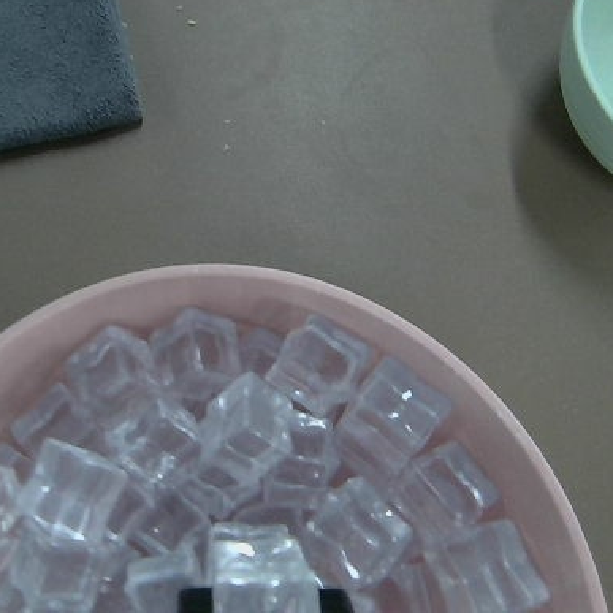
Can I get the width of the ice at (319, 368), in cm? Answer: Around 2.5 cm, I'd say.
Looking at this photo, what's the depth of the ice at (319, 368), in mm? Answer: 227 mm.
